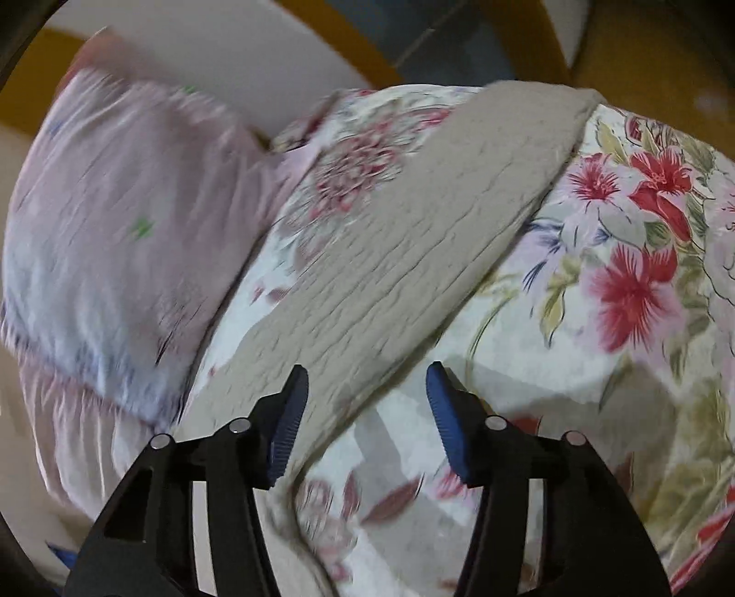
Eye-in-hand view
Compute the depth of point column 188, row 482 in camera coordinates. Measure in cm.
approximately 5.8 centimetres
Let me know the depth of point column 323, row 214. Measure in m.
approximately 0.243 metres
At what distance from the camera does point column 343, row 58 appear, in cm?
approximately 36.8 centimetres
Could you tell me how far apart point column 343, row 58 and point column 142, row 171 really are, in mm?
approximately 391 millimetres
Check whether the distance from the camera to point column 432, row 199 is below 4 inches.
no
